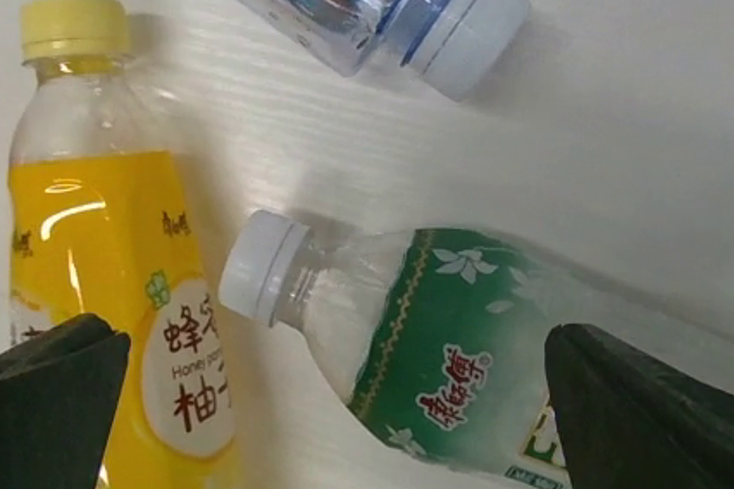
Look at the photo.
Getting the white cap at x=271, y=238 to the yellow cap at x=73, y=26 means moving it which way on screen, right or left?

left

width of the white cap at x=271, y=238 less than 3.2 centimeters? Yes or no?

yes

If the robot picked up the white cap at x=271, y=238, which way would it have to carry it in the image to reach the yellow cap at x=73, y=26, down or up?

up

